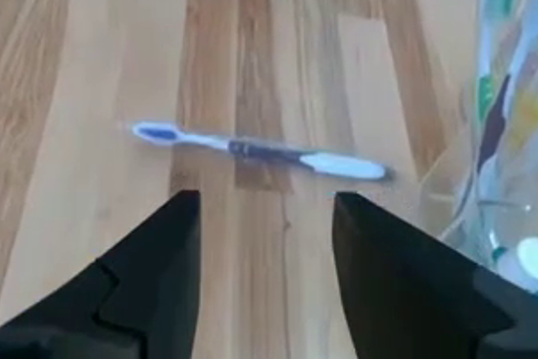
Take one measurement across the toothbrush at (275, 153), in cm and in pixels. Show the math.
Actual size ≈ 18.3 cm
Edge pixels: (132, 128), (389, 174)
Size in the image = √((389 - 132)² + (174 - 128)²) = 261 px
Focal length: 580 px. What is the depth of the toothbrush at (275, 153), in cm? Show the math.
Depth = focal length × actual size / size in the image = 580 × 18.3 / 261 = 40.7 cm
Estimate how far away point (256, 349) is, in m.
0.325
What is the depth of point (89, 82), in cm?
42.0
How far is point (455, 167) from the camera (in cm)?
42.1
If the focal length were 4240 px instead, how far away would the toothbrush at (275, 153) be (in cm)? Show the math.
Depth = focal length × actual size / size in the image = 4240 × 18.3 / 261 = 297.3 cm
